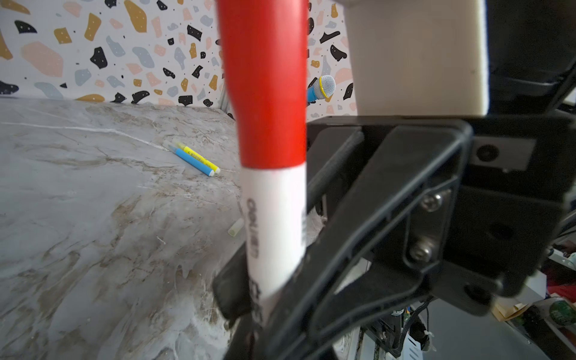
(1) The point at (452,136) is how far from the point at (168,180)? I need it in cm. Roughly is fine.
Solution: I get 43 cm.
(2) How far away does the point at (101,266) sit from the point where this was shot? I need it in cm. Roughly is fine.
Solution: It's about 24 cm away.
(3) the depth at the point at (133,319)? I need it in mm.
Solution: The camera is 221 mm from the point at (133,319).
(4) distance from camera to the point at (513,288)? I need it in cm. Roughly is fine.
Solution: Looks like 8 cm.
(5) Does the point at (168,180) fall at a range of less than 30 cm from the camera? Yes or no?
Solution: no
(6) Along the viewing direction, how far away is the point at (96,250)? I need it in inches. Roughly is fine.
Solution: 10 in or so.
